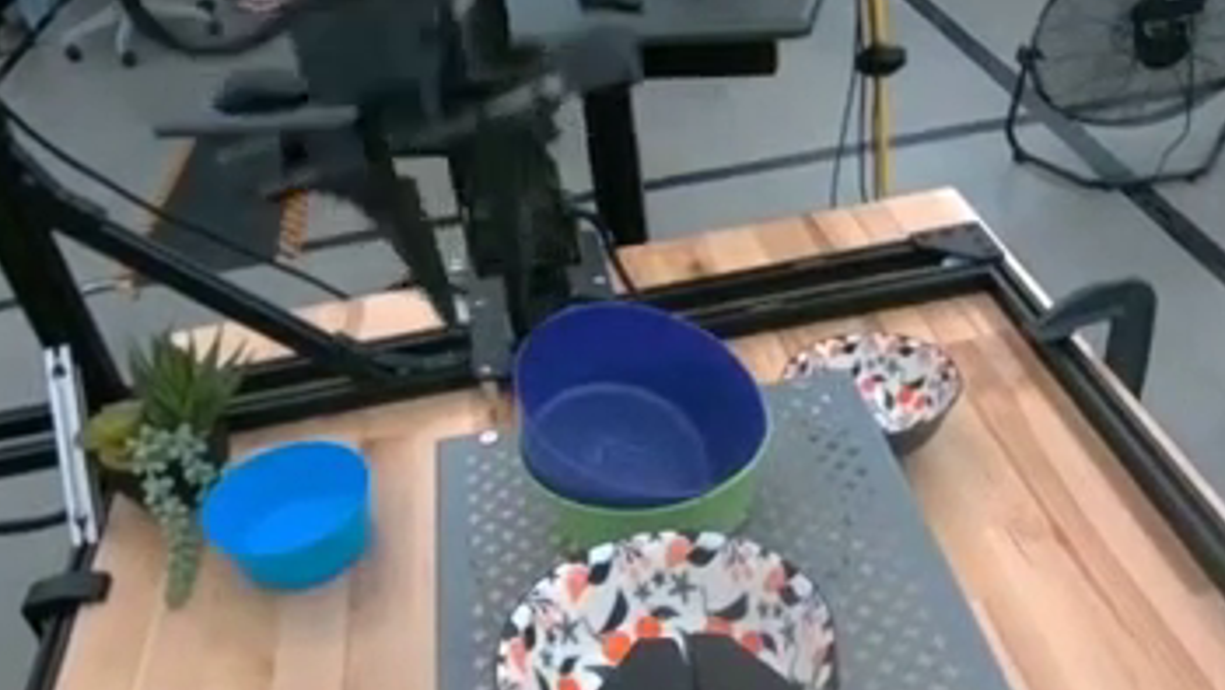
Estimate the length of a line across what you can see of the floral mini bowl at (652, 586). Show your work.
Actual size ≈ 12.1 cm
Edges: (495, 667), (825, 600)
Apparent size = √((825 − 495)² + (667 − 600)²) = 337 px
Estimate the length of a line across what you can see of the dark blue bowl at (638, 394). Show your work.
Actual size ≈ 11.6 cm
Edges: (519, 404), (764, 404)
Apparent size = 764 − 519 = 245 px
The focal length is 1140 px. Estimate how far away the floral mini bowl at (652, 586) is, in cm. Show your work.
Distance from the camera = focal length × actual size / apparent size = 1140 × 12.1 / 337 = 40.9 cm
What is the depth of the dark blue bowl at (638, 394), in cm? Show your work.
Distance from the camera = focal length × actual size / apparent size = 1140 × 11.6 / 245 = 54.0 cm
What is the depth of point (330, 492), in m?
0.824
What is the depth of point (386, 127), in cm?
47.6
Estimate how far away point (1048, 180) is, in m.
2.801
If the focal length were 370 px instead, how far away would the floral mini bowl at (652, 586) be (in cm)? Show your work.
Distance from the camera = focal length × actual size / apparent size = 370 × 12.1 / 337 = 13.3 cm
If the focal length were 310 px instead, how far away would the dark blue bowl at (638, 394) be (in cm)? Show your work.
Distance from the camera = focal length × actual size / apparent size = 310 × 11.6 / 245 = 14.7 cm
